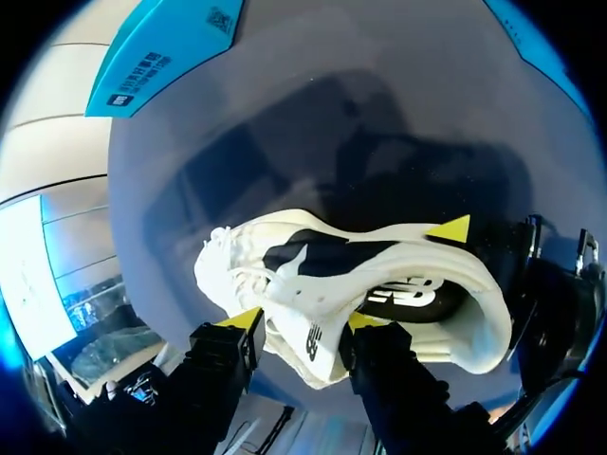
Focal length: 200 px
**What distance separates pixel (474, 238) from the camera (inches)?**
5.6 inches.

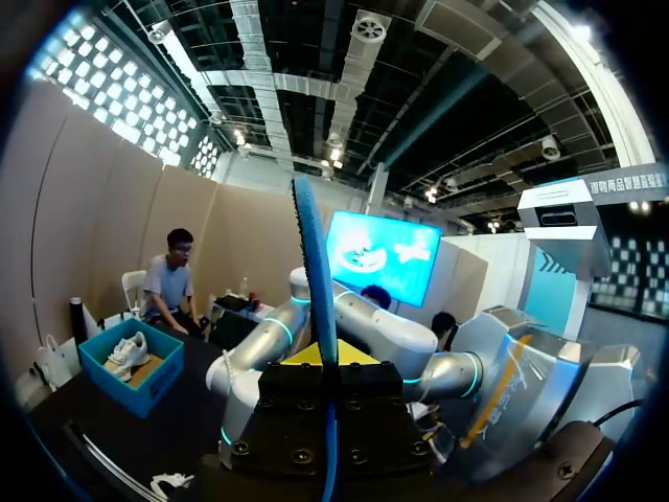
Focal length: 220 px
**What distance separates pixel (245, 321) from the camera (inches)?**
71.3 inches.

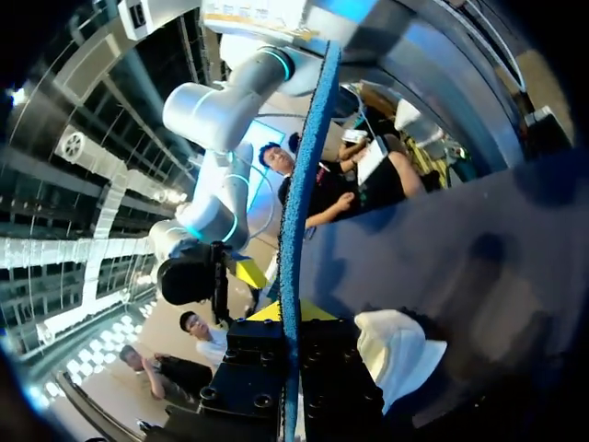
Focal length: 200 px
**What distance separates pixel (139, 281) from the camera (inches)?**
209.8 inches.

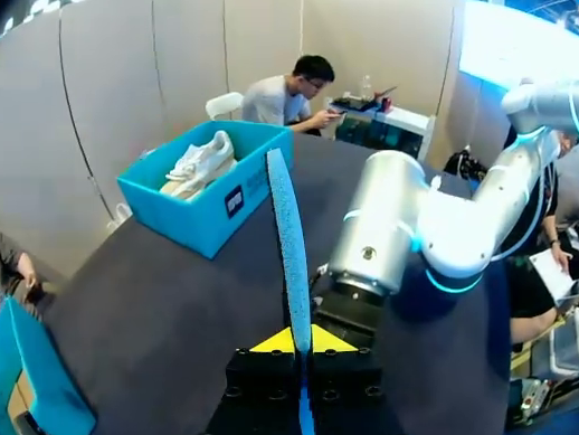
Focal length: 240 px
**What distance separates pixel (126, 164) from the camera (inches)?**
56.4 inches.

